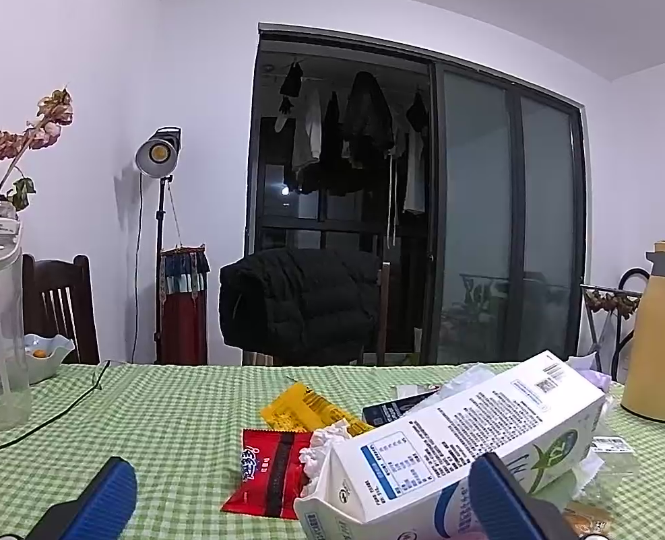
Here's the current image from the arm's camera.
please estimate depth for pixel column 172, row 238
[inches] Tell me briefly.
Seen from the camera, pixel column 172, row 238 lies at a depth of 71.4 in.
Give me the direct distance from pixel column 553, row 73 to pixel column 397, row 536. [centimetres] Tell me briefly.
As the crow flies, pixel column 553, row 73 to pixel column 397, row 536 is 317.4 cm.
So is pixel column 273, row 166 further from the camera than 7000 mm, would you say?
no
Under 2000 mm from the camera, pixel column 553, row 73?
no
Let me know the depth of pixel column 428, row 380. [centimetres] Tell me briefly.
The estimated depth of pixel column 428, row 380 from the camera is 74.4 cm.
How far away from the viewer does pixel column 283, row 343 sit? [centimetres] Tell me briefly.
The estimated depth of pixel column 283, row 343 from the camera is 114.5 cm.
